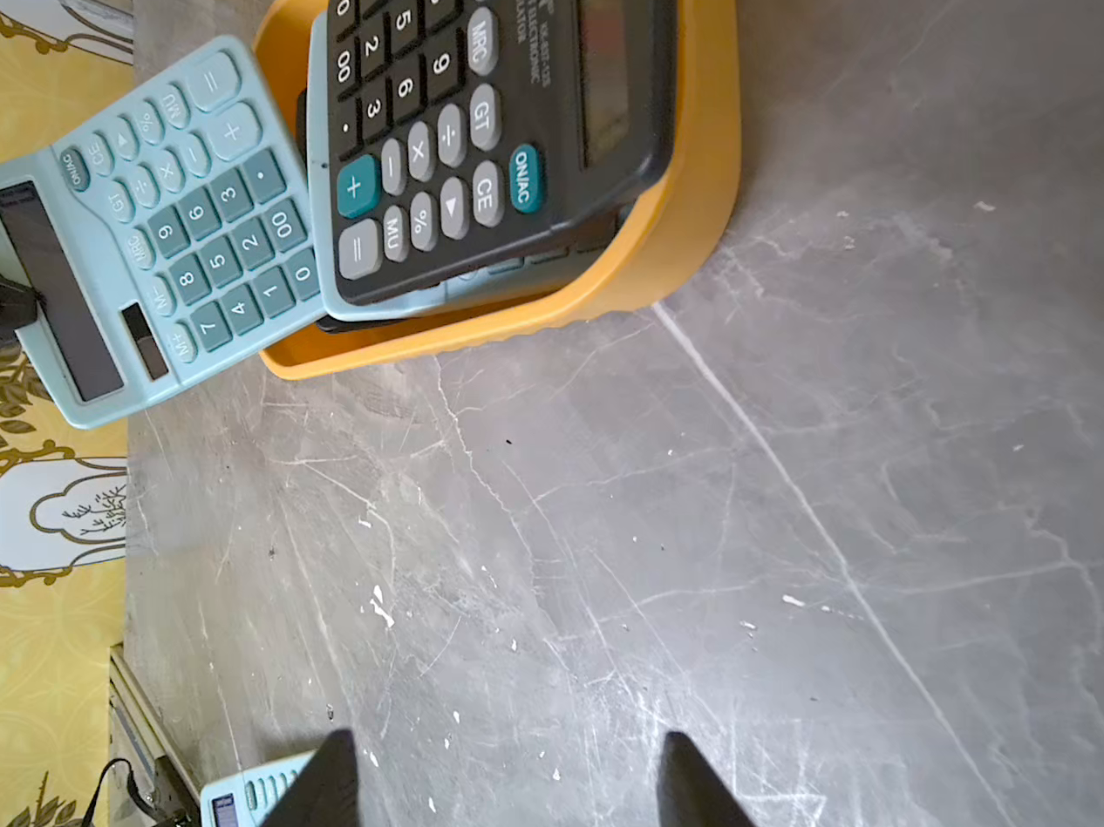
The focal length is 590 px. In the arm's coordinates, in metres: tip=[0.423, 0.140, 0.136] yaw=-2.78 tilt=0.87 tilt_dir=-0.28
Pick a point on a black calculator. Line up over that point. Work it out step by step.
Black calculator: pixel (460, 84)
Going straight down, the gripper lands at: (783, 600)
Error right in the image ≈ -0.070 m
Error up in the image ≈ 0.153 m
Image right, in the arm's axes = (cos(yaw), sin(yaw)) = (cos(-2.78), sin(-2.78)) = (-0.935, -0.354)
Image up, in the arm's axes = (-sin(yaw), cos(yaw)) = (0.354, -0.935)
Move = error right × image right + error up × image up = -0.070 × (-0.935, -0.354) + 0.153 × (0.354, -0.935) = (0.120, -0.118) m
New position = tip + move = (0.423, 0.140) + (0.120, -0.118) = (0.543, 0.022) m
Length of the move = √(0.120² + (-0.118)²) = 0.168 m
Lined up to begin with (within 0.02 m)? 0.168 ≥ 0.02, so no
